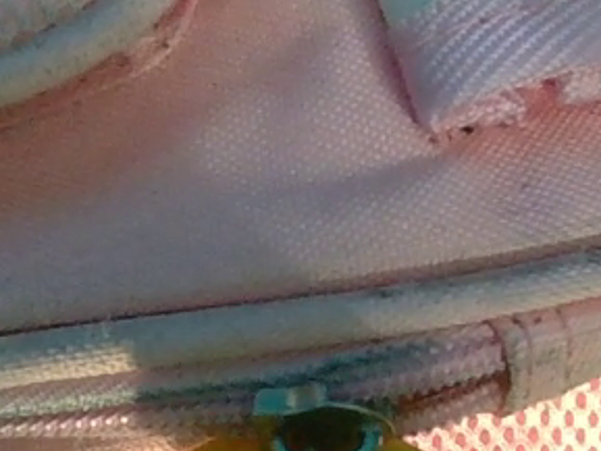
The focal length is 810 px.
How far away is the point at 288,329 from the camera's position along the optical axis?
0.260ft

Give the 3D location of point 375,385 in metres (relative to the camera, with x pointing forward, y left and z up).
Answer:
(0.085, -0.008, -0.016)

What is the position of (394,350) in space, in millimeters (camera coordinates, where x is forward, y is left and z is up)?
(85, -10, -13)

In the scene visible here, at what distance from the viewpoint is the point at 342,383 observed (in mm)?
84

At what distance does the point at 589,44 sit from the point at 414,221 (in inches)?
0.98

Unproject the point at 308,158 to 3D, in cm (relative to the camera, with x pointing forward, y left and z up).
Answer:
(8.3, -0.1, 0.7)

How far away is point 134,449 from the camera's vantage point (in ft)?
0.285

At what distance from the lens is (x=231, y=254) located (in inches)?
3.12

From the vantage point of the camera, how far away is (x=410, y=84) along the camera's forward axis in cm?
8.3

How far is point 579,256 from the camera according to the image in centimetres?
8.8

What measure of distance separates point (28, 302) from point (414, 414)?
42mm

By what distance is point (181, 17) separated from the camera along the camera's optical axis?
0.081 m

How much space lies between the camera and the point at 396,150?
0.276 ft

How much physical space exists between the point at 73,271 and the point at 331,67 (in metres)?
0.033

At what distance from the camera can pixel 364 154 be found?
0.275ft

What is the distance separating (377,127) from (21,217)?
3.7 centimetres

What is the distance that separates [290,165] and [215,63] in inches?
0.52

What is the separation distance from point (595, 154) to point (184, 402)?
2.04 inches
